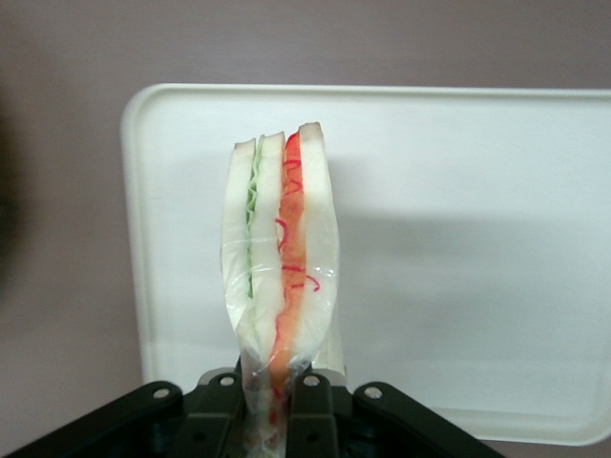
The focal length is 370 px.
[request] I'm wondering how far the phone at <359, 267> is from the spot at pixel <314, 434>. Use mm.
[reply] phone not found
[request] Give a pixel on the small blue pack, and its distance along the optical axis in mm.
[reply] no small blue pack in view
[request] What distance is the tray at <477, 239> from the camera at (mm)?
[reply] 270 millimetres
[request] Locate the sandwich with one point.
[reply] <282, 268>
